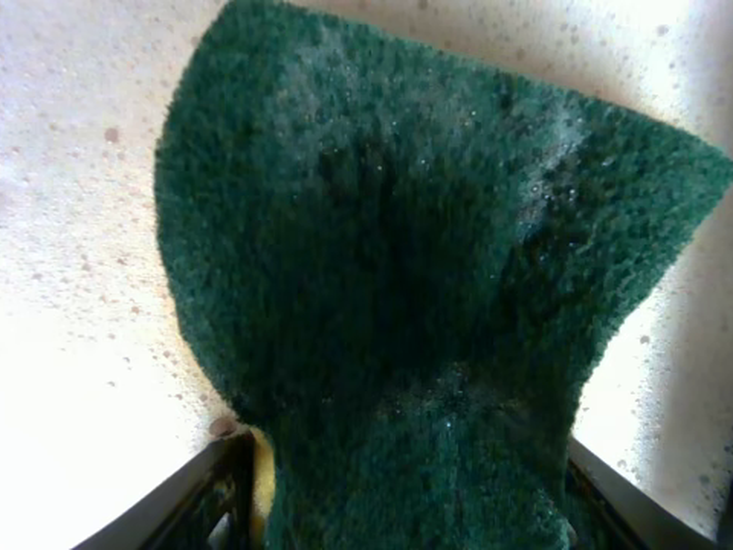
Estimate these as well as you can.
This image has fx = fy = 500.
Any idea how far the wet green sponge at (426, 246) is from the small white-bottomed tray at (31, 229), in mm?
~66 mm
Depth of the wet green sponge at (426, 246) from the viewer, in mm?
~84 mm
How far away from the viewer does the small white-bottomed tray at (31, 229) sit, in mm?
~86 mm
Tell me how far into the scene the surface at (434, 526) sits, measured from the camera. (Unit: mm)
~83 mm
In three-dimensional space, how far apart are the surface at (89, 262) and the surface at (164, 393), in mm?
~26 mm
